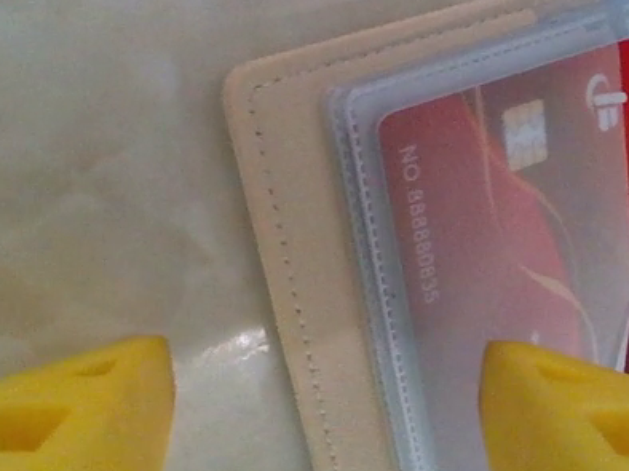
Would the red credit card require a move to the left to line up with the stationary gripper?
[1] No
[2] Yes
[2]
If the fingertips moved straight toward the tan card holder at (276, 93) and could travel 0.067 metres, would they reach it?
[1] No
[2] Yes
[2]
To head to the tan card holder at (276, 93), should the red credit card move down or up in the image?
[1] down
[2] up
[2]
